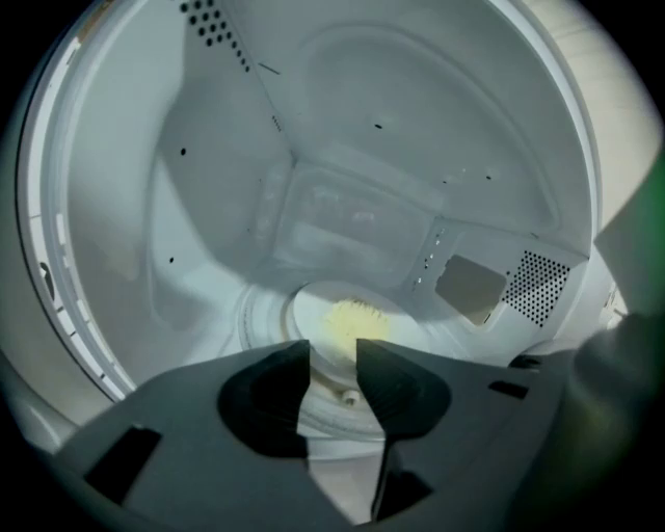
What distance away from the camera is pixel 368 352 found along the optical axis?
0.074 metres
